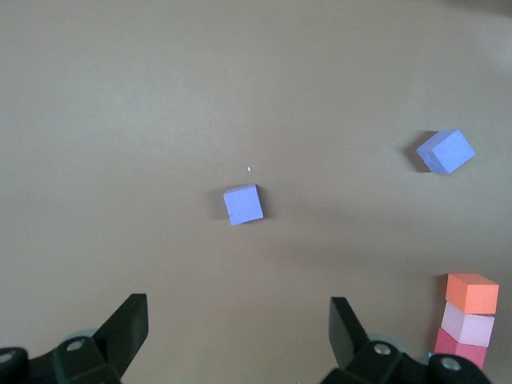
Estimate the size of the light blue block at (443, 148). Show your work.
Real span: about 7.9 cm
Edges: (433, 135), (458, 167)
Apparent span = sqrt((458 - 433)^2 + (167 - 135)^2) = 41 px
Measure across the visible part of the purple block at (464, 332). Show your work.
Real span: about 6.2 cm
Edges: (461, 343), (470, 314)
Apparent span = sqrt((470 - 461)^2 + (343 - 314)^2) = 30 px
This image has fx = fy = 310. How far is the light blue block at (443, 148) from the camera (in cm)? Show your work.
Depth = focal length * real span / apparent span = 310 * 7.9 / 41 = 59.7 cm
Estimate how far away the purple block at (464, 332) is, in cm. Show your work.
Depth = focal length * real span / apparent span = 310 * 6.2 / 30 = 64.1 cm
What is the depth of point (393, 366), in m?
0.097
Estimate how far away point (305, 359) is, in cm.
67.2
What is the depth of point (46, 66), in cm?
59.6
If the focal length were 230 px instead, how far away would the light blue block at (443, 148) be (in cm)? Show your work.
Depth = focal length * real span / apparent span = 230 * 7.9 / 41 = 44.3 cm
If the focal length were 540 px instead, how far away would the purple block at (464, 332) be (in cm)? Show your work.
Depth = focal length * real span / apparent span = 540 * 6.2 / 30 = 111.6 cm
